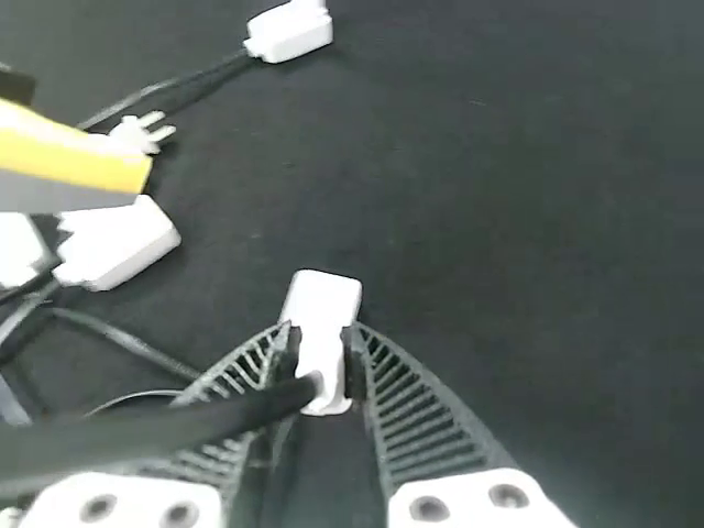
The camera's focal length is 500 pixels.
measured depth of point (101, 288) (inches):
10
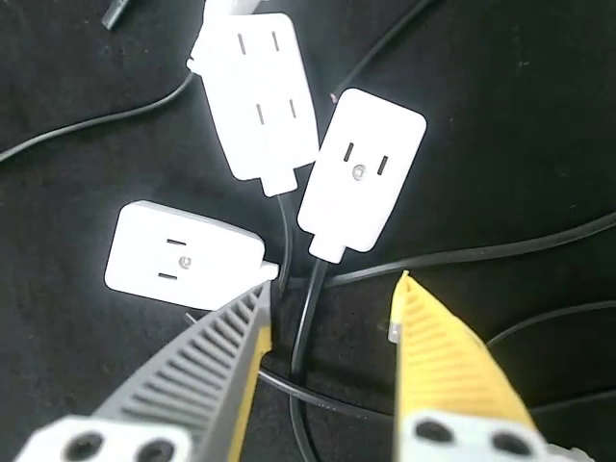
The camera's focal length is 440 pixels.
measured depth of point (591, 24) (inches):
6
